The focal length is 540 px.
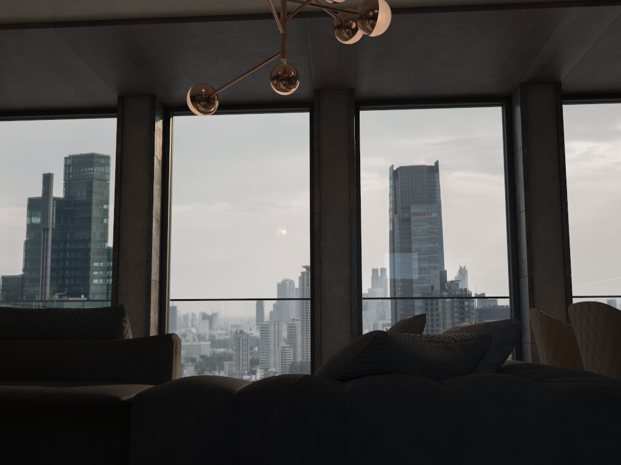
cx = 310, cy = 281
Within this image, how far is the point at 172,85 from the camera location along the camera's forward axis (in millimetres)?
4986

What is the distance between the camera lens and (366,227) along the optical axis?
5.23 m

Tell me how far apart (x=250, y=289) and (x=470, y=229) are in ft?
7.27

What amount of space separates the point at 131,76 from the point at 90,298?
2164 millimetres

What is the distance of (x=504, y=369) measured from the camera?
1.56 m

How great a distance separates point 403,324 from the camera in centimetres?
235

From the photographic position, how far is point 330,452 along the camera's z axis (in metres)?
1.01

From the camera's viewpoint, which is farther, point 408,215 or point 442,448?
point 408,215

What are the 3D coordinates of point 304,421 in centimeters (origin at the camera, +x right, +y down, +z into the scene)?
(-1, 27, 102)

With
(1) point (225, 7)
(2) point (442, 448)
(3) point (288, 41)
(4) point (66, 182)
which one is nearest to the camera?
(2) point (442, 448)

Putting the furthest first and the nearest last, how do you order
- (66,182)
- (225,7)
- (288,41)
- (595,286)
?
(66,182), (595,286), (288,41), (225,7)

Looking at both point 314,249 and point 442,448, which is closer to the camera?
point 442,448

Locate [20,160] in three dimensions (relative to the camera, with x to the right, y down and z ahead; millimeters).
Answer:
(-2986, -1254, 5522)

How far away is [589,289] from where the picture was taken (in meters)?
5.05

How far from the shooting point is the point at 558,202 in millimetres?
4877

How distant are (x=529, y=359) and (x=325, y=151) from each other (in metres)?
2.67

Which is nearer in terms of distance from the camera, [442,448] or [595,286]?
[442,448]

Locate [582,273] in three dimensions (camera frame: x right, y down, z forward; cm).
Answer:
(257, -7, 506)

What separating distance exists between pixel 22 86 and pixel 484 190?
14.7 feet

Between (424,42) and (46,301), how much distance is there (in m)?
4.27

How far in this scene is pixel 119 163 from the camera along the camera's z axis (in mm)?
5139

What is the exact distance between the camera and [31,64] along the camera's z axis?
4.60 meters

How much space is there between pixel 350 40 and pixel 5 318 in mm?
2530
